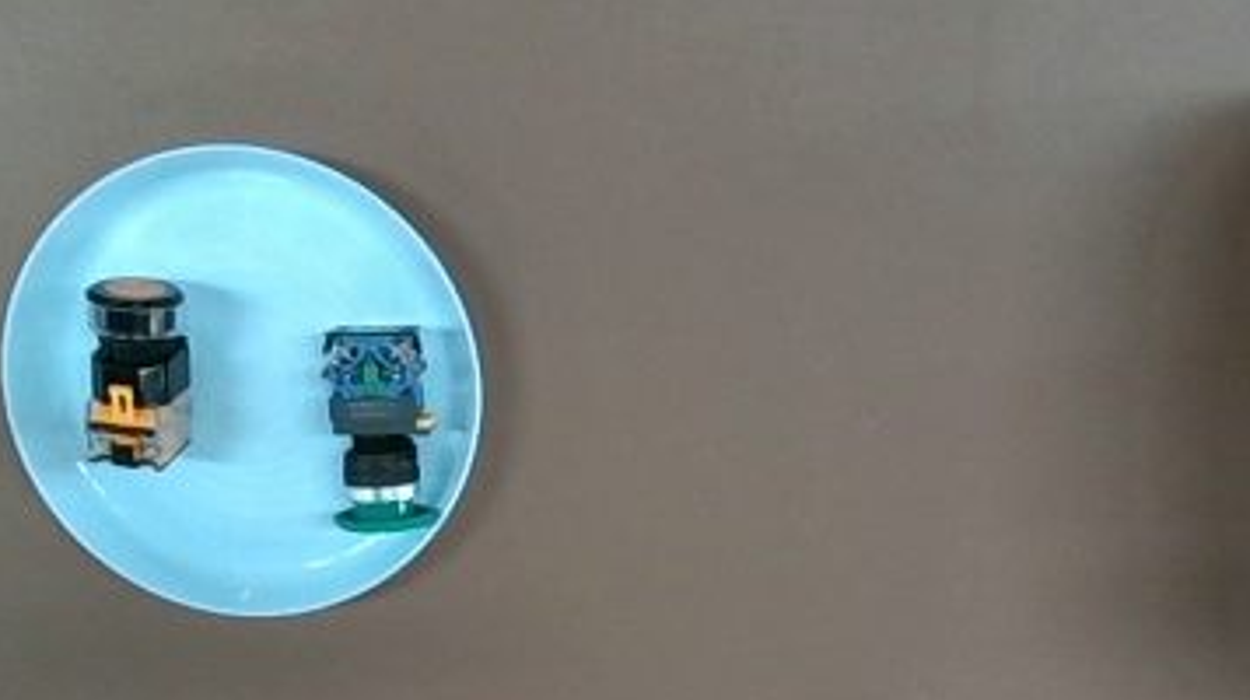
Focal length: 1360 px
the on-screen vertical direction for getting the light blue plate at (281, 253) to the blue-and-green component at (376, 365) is down
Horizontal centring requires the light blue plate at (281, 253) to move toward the right.
